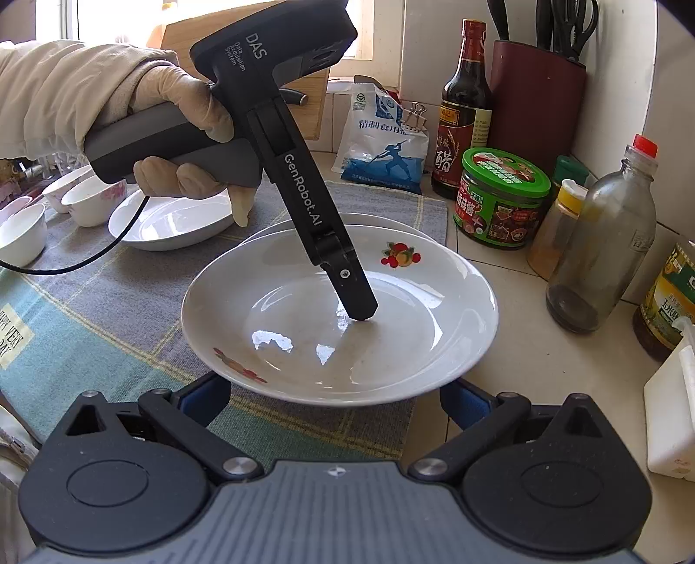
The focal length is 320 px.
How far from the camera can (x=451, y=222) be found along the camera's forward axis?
355 mm

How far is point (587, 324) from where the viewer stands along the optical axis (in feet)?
0.704

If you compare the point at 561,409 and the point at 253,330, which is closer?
the point at 561,409

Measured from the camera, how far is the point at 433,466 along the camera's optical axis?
0.183ft

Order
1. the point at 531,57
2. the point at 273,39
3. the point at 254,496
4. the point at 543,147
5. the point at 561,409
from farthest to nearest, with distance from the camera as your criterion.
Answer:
1. the point at 543,147
2. the point at 531,57
3. the point at 273,39
4. the point at 561,409
5. the point at 254,496

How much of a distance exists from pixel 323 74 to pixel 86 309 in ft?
1.384

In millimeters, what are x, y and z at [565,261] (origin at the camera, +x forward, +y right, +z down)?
(227, 198, -31)

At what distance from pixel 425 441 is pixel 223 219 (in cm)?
25.3

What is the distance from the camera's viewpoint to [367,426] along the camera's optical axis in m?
0.176

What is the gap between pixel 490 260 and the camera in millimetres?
303

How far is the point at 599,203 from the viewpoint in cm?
17.8

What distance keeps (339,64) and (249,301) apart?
55.8cm

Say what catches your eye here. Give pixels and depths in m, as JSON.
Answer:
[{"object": "salt bag", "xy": [382, 143], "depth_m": 0.392}, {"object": "knife block", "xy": [534, 96], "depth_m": 0.278}]

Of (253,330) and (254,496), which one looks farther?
(253,330)

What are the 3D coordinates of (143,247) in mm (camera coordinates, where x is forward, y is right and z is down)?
(279, -190, -49)

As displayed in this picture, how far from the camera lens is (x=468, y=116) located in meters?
0.320

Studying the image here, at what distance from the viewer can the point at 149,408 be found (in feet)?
0.236

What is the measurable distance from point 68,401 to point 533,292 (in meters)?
0.407
